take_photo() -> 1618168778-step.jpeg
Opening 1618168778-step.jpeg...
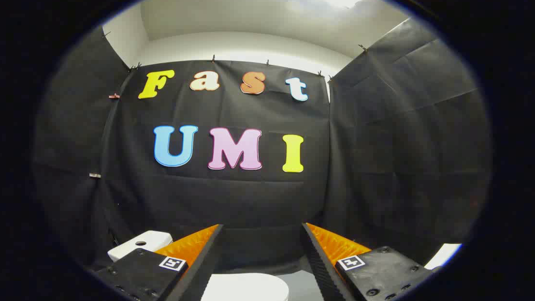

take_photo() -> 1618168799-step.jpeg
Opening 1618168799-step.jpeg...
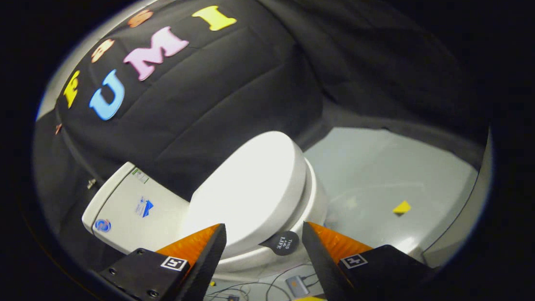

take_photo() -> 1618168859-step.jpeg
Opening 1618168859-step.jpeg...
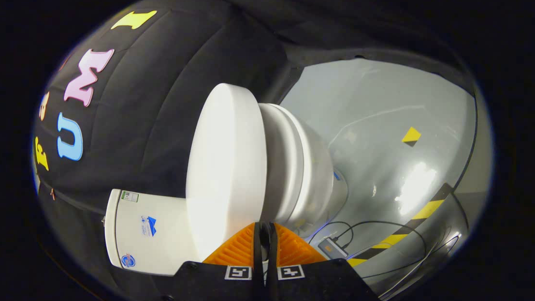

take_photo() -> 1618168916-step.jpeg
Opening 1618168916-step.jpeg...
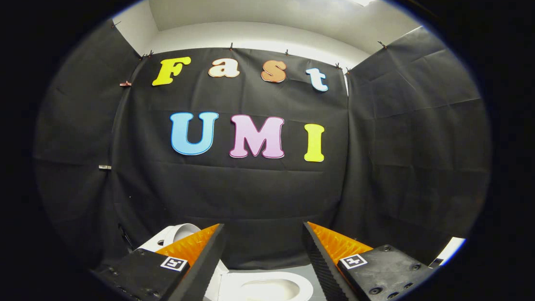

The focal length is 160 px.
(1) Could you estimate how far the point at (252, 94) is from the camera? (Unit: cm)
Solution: The camera is 103.8 cm from the point at (252, 94).
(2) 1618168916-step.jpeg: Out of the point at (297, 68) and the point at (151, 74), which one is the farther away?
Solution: Farther: the point at (297, 68)
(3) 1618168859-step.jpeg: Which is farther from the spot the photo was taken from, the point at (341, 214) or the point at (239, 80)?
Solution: The point at (239, 80) is more distant.
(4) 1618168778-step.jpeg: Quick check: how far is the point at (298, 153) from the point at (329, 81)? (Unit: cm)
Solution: 93.9 cm or so.
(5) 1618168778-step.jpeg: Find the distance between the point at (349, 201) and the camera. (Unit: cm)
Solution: 96.6 cm or so.
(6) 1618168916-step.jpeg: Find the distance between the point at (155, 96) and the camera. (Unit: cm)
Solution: It's 85.1 cm away.
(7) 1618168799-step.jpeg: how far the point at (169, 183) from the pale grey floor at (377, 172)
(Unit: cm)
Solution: The distance is about 116.2 cm.
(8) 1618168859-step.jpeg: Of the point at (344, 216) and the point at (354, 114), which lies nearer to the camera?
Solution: The point at (344, 216) is in front.
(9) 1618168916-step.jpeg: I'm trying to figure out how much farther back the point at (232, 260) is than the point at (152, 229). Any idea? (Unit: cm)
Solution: The gap is 11.6 cm.
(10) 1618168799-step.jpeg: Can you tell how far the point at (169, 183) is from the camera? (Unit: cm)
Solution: The point at (169, 183) sits about 87.1 cm away.
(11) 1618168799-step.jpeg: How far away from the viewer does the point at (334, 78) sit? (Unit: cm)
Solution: I'd estimate 79.9 cm.
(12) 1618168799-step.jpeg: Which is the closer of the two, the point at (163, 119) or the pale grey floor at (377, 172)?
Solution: That would be the pale grey floor at (377, 172).
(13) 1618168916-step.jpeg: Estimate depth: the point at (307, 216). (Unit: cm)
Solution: I'd say 104.5 cm.
